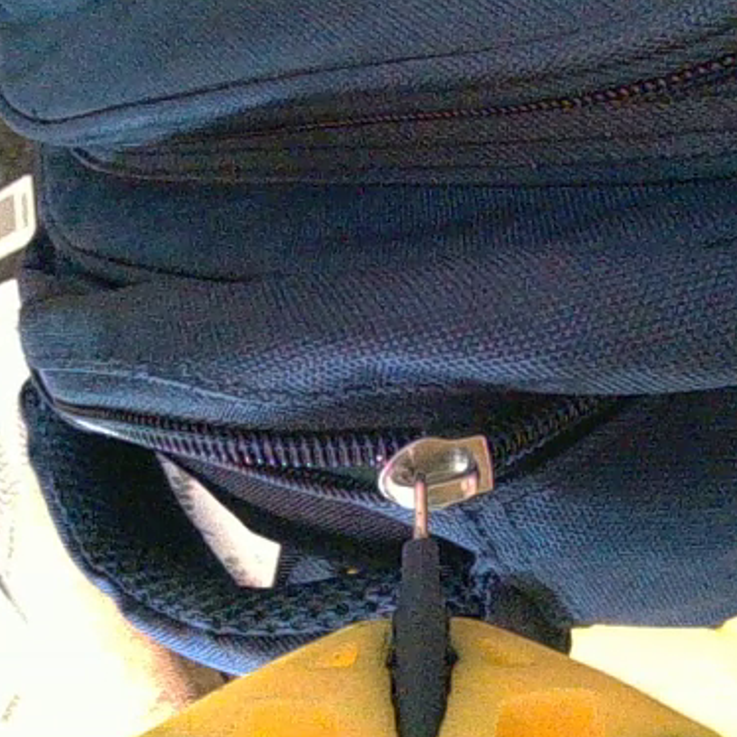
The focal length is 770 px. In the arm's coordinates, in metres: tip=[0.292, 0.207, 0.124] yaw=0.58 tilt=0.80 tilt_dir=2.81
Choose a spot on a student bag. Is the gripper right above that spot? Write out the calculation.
Student bag: pixel (519, 270)
Spot straight below the gripper: (489, 634)
Offset right in the picture ~ 0.017 m
Offset up in the picture ~ 0.045 m
Picture right, in the arm's axes = (cos(yaw), sin(yaw)) = (cos(0.58), sin(0.58)) = (0.836, 0.548)
Picture up, in the arm's axes = (-sin(yaw), cos(yaw)) = (-0.548, 0.836)
Move = offset right * picture right + offset up * picture up = 0.017 * (0.836, 0.548) + 0.045 * (-0.548, 0.836) = (-0.010, 0.047) m
Goal = tip + move = (0.292, 0.207) + (-0.010, 0.047) = (0.282, 0.254) m
Distance to move = sqrt((-0.010)**2 + 0.047**2) = 0.048 m
Lined up (within 0.02 m)? 0.048 >= 0.02, so no
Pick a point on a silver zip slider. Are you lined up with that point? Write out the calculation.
Silver zip slider: pixel (436, 469)
Spot straight below the gripper: (489, 634)
Offset right in the picture ~ 0.005 m (as if seen from straight overhead; perspective puts the point's pixel left of the landing spot)
Offset up in the picture ~ 0.023 m
Picture right, in the arm's axes = (cos(yaw), sin(yaw)) = (cos(0.58), sin(0.58)) = (0.836, 0.548)
Picture up, in the arm's axes = (-sin(yaw), cos(yaw)) = (-0.548, 0.836)
Move = offset right * picture right + offset up * picture up = 0.005 * (0.836, 0.548) + 0.023 * (-0.548, 0.836) = (-0.008, 0.022) m
Goal = tip + move = (0.292, 0.207) + (-0.008, 0.022) = (0.284, 0.229) m
Distance to move = sqrt((-0.008)**2 + 0.022**2) = 0.023 m
Lined up (within 0.02 m)? 0.023 >= 0.02, so no
